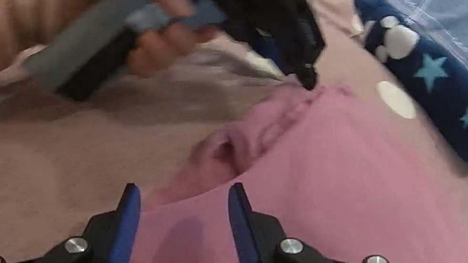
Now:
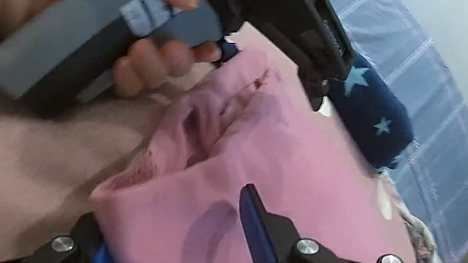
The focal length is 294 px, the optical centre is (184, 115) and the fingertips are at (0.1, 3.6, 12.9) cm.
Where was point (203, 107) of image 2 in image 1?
[240, 136]
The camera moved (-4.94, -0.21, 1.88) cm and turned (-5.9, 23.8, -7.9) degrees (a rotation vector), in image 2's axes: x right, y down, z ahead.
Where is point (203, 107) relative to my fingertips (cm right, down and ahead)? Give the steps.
In image 1: (240, 136)
Lens distortion: small
Without the rotation = (240, 136) rotated by (5.9, -23.8, 7.9) degrees = (115, 104)
Parallax in x = 115 - 203 = -88 px
Pixels from centre = 115 - 184 = -69 px
Depth = (focal length * move right - pixels from centre * move ahead) / parallax = (294 * (-4.94) - (-69) * 1.88) / (-88) = (-1452.36 - (-129.72)) / (-88) = -1322.64 / (-88) = 15.0 cm
Right of the camera = (x - centre x) * depth / focal length = (203 - 184) * 15.0 / 294 = 1.0 cm
Down from the camera = (y - centre y) * depth / focal length = (107 - 115) * 15.0 / 294 = -0.4 cm
Offset = (right, down, depth) - fingertips = (1.0, -0.4, 15.0) - (0.1, 3.6, 12.9) = (0.9, -4.0, 2.1) cm
Would closing now pinch that exact spot? no
